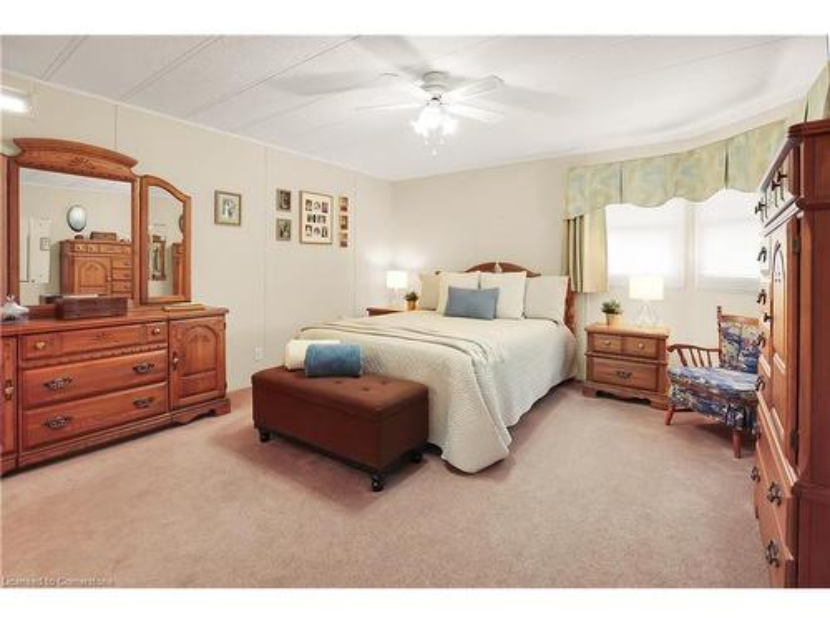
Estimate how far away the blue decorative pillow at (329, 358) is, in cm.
258.2
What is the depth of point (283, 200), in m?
4.270
